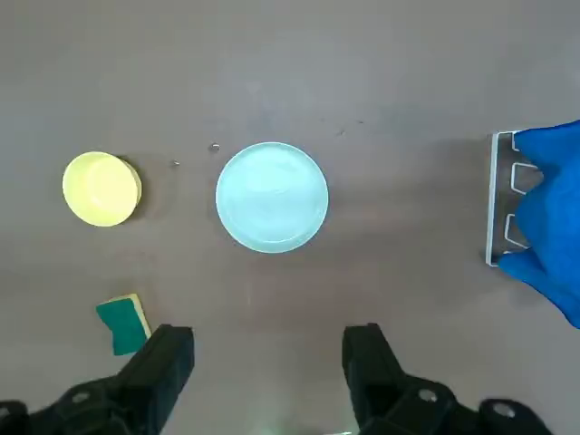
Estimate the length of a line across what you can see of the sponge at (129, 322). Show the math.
True span ≈ 6.5 cm
Opposite edges: (111, 330), (144, 316)
Span in the image = sqrt((144 - 111)^2 + (330 - 316)^2) = 36 px
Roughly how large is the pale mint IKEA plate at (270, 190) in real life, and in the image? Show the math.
True span ≈ 18.5 cm
Opposite edges: (216, 198), (328, 198)
Span in the image = 328 - 216 = 112 px
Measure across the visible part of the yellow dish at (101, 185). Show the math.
True span ≈ 11.8 cm
Opposite edges: (66, 168), (133, 209)
Span in the image = sqrt((133 - 66)^2 + (209 - 168)^2) = 79 px
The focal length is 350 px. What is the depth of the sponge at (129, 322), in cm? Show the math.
Distance from the camera = focal length * true span / span in the image = 350 * 6.5 / 36 = 63.2 cm
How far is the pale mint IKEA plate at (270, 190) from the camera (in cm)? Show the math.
Distance from the camera = focal length * true span / span in the image = 350 * 18.5 / 112 = 57.8 cm
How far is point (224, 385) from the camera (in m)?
0.68
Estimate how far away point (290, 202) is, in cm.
59.0
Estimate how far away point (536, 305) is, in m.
0.63
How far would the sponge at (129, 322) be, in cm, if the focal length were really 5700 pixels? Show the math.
Distance from the camera = focal length * true span / span in the image = 5700 * 6.5 / 36 = 1029.2 cm
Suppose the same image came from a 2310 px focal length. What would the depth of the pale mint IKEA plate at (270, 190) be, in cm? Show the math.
Distance from the camera = focal length * true span / span in the image = 2310 * 18.5 / 112 = 381.6 cm
